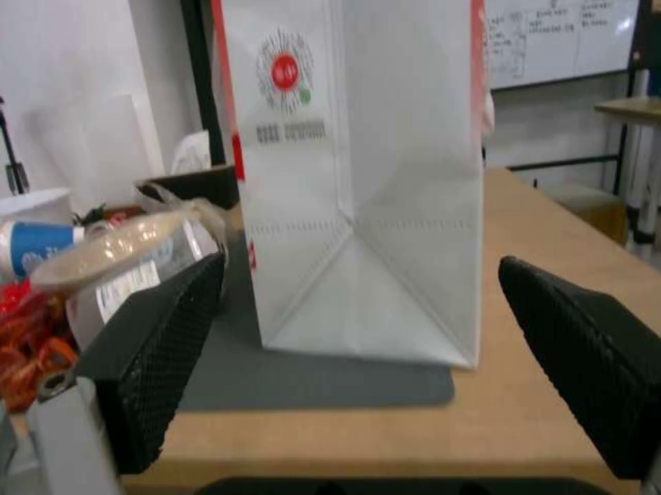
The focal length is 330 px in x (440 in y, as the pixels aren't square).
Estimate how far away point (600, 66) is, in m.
2.260
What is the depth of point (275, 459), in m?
0.221
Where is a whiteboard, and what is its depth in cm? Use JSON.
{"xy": [540, 40], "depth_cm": 223.4}
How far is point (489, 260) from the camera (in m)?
0.394
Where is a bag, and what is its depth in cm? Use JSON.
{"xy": [354, 97], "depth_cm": 24.1}
